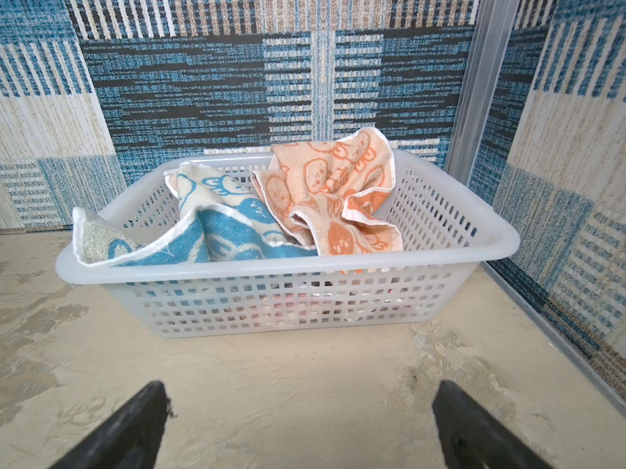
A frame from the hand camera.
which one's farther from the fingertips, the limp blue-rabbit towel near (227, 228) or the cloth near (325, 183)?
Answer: The cloth.
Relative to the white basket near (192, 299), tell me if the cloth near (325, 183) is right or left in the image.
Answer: Right.
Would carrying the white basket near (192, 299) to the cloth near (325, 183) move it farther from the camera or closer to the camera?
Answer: Farther.
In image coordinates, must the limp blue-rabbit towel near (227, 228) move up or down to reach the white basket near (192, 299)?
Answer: Down.
